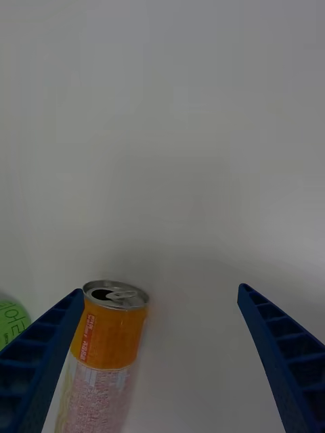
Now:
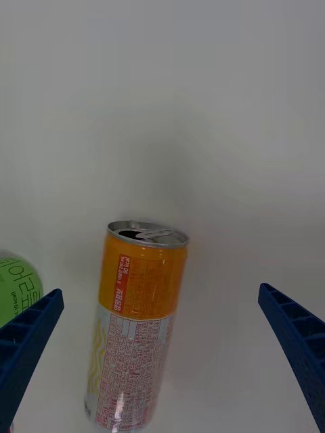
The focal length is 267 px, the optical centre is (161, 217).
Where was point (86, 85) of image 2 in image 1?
[82, 167]
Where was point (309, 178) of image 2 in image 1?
[248, 258]
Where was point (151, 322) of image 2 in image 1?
[109, 372]
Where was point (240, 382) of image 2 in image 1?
out of view
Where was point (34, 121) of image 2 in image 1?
[40, 190]
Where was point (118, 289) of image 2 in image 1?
[84, 341]
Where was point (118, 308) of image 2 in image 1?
[83, 358]
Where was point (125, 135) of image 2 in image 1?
[108, 209]
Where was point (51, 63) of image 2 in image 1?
[57, 147]
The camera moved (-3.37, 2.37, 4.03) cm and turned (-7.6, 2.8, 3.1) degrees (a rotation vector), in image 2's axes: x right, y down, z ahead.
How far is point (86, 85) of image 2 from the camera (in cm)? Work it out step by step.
In image 1: (82, 167)
Lens distortion: small
Corrected for the turn = (82, 167) rotated by (7.6, -2.8, -3.1) degrees = (61, 133)
Disparity in y = 133 - 85 = 48 px
Pixels from centre = 133 - 217 = -84 px
Depth = (focal length * move down - pixels from centre * move ahead) / disparity = (267 * 2.37 - (-84) * 4.03) / 48 = (632.79 - (-338.52)) / 48 = 971.31 / 48 = 20.2 cm
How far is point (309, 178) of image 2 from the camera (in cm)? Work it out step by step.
In image 1: (248, 258)
Lens distortion: small
Corrected for the turn = (248, 258) rotated by (7.6, -2.8, -3.1) degrees = (234, 218)
Disparity in x = 234 - 309 = -75 px
Pixels from centre = 234 - 161 = 73 px
Depth = (focal length * move right - pixels from centre * move ahead) / disparity = (267 * (-3.37) - 73 * 4.03) / (-75) = (-899.79 - 294.19) / (-75) = -1193.98 / (-75) = 15.9 cm
